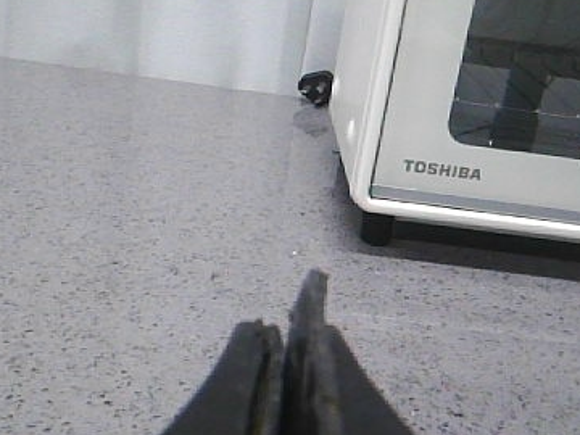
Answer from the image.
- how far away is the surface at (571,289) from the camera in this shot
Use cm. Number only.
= 42.5
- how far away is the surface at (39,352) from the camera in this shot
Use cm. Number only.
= 30.0
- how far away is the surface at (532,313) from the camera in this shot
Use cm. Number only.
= 38.9
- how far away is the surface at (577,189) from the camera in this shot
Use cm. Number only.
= 41.4
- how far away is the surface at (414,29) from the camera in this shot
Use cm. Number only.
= 38.8
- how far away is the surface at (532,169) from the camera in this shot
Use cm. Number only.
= 41.0
